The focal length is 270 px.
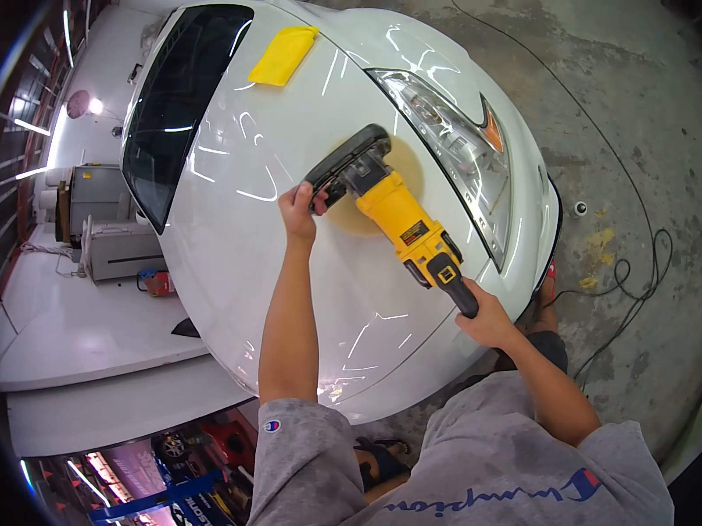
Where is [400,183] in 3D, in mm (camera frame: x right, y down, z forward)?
(78, -127, 413)

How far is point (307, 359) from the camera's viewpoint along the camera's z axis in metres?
0.316

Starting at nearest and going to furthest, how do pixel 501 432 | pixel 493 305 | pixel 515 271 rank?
pixel 501 432 → pixel 493 305 → pixel 515 271

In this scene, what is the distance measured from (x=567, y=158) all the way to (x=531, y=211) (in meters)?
0.722

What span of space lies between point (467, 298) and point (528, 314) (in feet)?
2.584

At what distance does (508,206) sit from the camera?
574mm

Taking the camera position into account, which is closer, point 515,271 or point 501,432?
point 501,432

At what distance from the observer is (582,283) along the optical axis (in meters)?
0.901

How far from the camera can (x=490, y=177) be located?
0.588 meters

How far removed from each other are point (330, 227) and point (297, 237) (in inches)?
7.56

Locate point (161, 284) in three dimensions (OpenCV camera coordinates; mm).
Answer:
(-2274, 256, 2618)

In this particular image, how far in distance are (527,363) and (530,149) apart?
22.66 inches

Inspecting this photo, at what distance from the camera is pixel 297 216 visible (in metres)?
0.391

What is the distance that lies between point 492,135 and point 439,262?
356 millimetres

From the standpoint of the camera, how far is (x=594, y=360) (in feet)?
2.658

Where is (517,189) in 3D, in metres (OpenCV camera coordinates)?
(0.411, -0.186, 0.560)

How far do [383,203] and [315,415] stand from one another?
0.319m

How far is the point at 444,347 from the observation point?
71.5 cm

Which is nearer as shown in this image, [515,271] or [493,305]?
[493,305]

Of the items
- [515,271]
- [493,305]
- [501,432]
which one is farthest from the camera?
[515,271]

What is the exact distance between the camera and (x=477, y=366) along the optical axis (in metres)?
1.147

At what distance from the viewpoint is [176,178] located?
1111 millimetres
